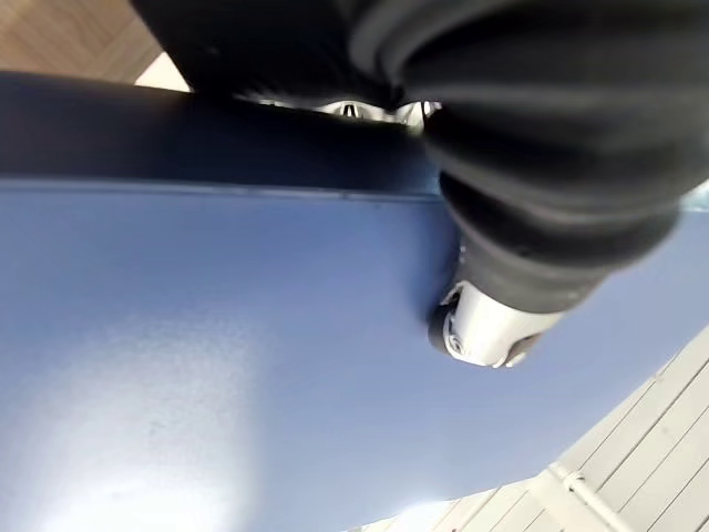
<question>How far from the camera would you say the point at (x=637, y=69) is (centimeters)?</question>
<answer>Roughly 3.7 centimeters</answer>
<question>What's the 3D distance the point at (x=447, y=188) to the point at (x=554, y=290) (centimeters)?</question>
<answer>Roughly 2.8 centimeters</answer>
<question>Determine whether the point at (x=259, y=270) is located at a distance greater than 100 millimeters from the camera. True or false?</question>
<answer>False</answer>
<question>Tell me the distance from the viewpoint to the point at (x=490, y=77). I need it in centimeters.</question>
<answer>Roughly 4.4 centimeters</answer>
